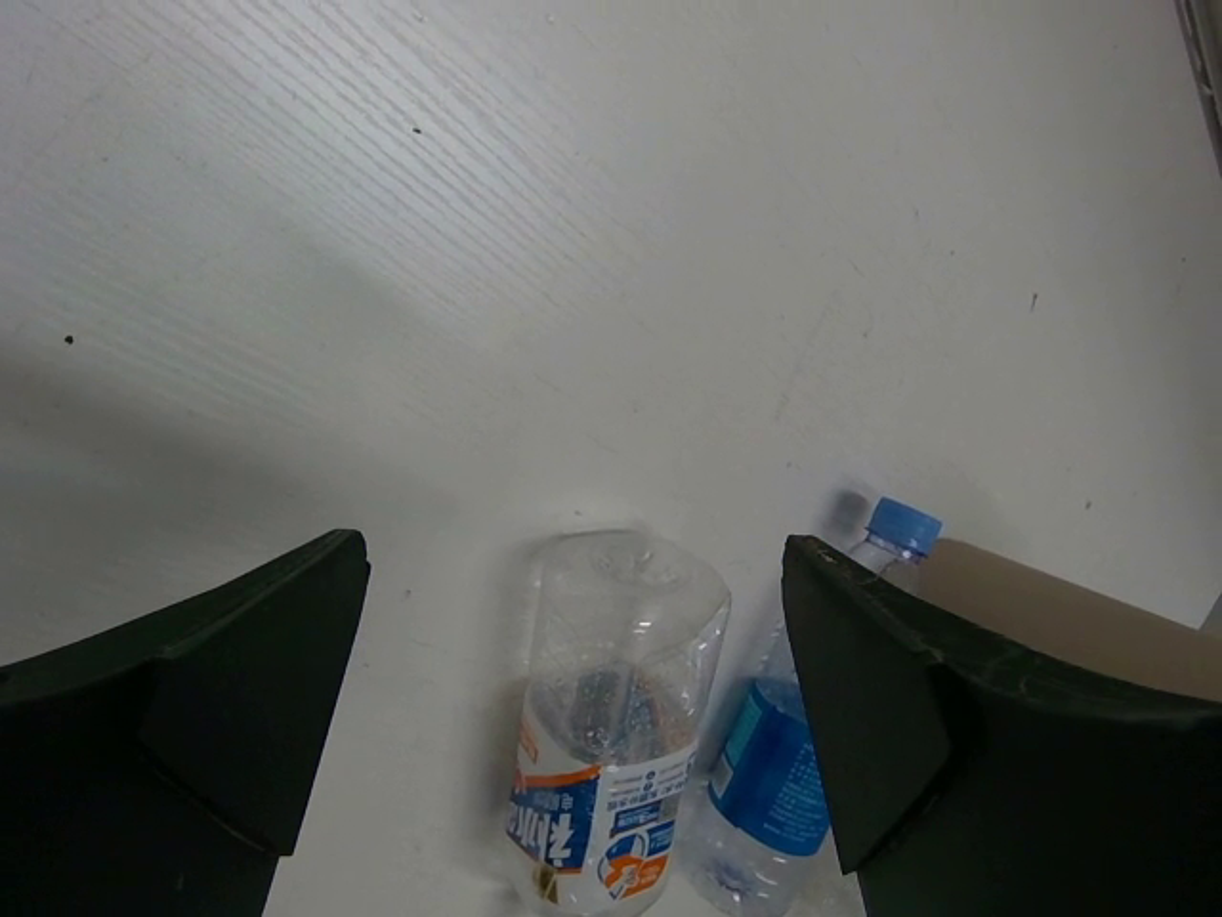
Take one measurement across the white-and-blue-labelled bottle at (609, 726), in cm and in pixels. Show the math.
Real size ≈ 7.2 cm
Opposite edges: (521, 709), (697, 744)
Size in the image = √((697 − 521)² + (744 − 709)²) = 179 px
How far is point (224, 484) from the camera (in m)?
0.23
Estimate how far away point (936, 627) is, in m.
0.09
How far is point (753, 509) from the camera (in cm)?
36.1
